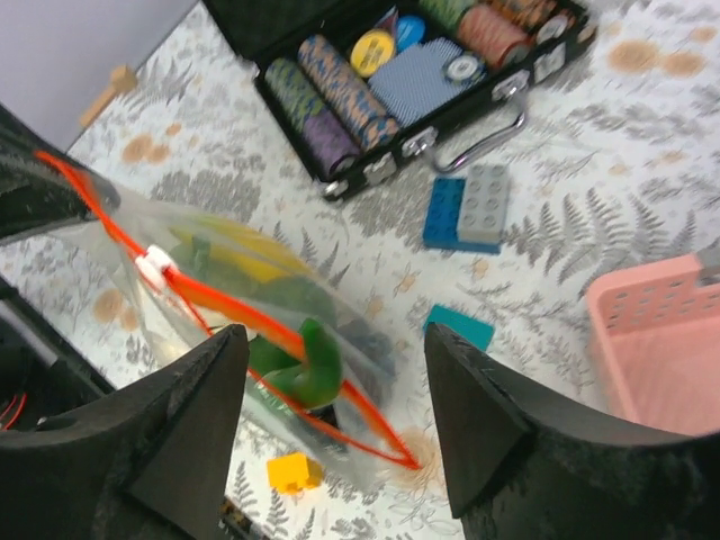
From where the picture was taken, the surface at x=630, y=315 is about 33 centimeters away.
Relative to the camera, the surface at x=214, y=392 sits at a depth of 11 centimeters.
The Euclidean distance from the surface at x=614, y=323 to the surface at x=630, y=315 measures 1 centimeter.
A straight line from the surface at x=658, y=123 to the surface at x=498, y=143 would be 13 centimeters long.
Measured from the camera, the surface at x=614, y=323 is 33 centimeters away.
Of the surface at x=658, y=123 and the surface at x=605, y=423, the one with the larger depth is the surface at x=658, y=123.
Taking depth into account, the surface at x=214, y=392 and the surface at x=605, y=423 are 8 centimeters apart.
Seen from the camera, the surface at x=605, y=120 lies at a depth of 44 centimeters.
